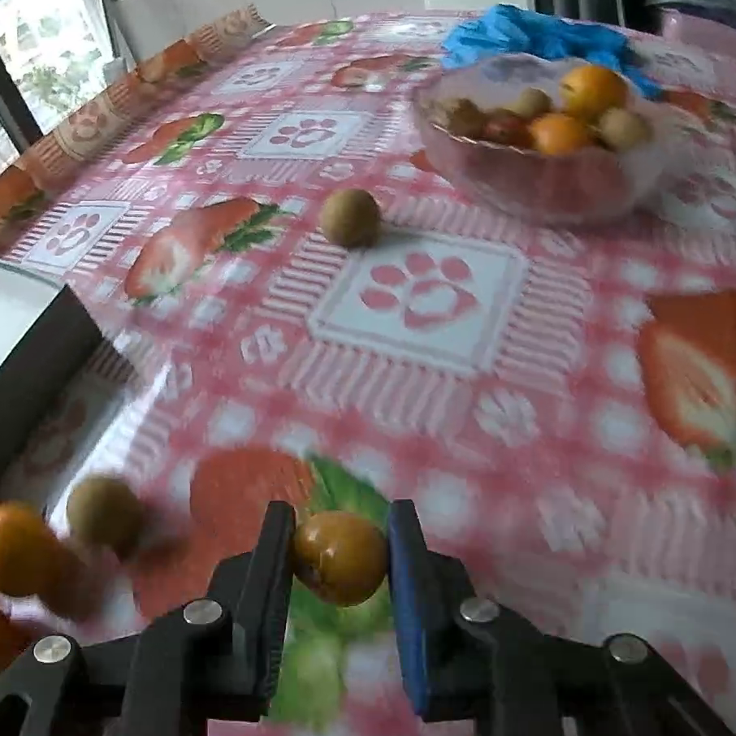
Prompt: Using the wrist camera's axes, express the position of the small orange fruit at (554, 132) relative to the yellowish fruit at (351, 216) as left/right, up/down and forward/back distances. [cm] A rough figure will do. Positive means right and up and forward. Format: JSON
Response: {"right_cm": 9, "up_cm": 4, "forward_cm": -2}

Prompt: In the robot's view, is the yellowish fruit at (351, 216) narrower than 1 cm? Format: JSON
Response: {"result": false}

